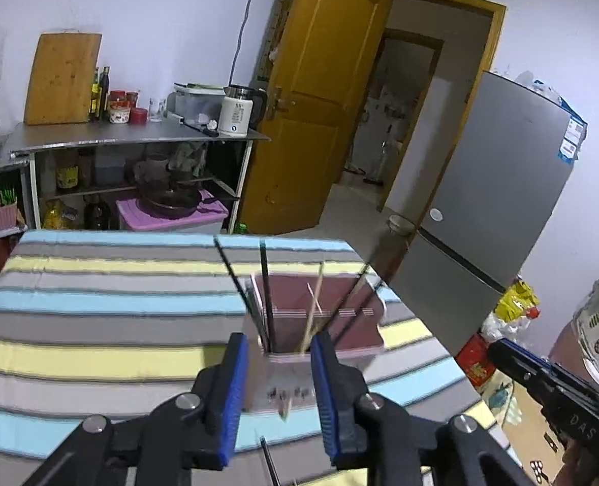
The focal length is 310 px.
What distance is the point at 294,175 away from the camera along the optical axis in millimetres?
1993

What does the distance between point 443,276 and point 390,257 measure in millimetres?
1206

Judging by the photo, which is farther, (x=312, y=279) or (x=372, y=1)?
(x=372, y=1)

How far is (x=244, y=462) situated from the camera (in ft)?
0.866

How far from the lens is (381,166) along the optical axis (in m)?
4.099

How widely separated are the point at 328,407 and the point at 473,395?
48.7 centimetres

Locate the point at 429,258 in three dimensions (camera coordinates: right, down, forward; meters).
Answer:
(0.578, 0.063, 1.305)

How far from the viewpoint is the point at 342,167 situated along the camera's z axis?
3690 millimetres

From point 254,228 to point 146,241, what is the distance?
55.88 inches

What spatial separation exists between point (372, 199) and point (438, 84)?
62.55 inches

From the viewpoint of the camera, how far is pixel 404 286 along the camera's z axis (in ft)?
4.656

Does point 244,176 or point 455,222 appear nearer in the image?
point 455,222

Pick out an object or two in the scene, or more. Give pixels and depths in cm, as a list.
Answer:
- wooden chopstick [311, 312]: 32.0 cm

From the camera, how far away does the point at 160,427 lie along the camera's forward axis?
0.063 m

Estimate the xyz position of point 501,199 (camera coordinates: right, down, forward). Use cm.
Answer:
(79.9, -18.1, 104.0)

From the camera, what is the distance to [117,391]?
27.9 centimetres

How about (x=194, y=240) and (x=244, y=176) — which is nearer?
(x=194, y=240)

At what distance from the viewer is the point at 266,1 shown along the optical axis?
4.805ft
